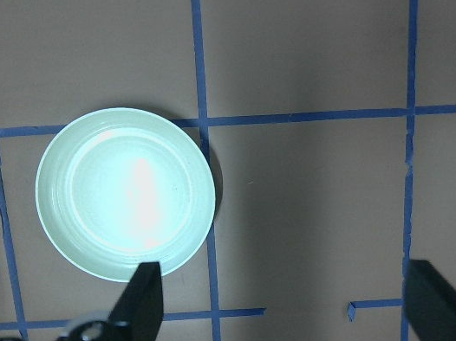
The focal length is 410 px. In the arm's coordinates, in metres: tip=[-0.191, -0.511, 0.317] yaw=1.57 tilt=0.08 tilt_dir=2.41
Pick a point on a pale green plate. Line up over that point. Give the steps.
Pale green plate: pixel (126, 192)
Where the gripper would land: (254, 169)
Offset right in the picture ≈ -0.148 m
Offset up in the picture ≈ -0.024 m
Picture right, in the arm's axes = (cos(yaw), sin(yaw)) = (cos(1.57), sin(1.57)) = (0.001, 1.000)
Picture up, in the arm's axes = (-sin(yaw), cos(yaw)) = (-1.000, 0.001)
Move = offset right × picture right + offset up × picture up = -0.148 × (0.001, 1.000) + (-0.024) × (-1.000, 0.001) = (0.024, -0.148) m
New position = tip + move = (-0.191, -0.511) + (0.024, -0.148) = (-0.167, -0.659) m
Distance to move = √(0.024² + (-0.148)²) = 0.150 m
Already lined up (within 0.02 m)? 0.150 ≥ 0.02, so no
